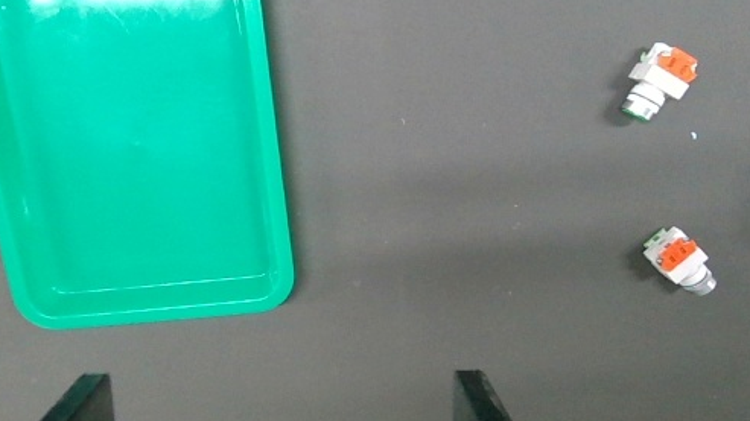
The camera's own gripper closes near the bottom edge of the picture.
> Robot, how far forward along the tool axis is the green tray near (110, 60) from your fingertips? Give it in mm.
around 369 millimetres
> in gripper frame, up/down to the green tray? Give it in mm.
up 144 millimetres
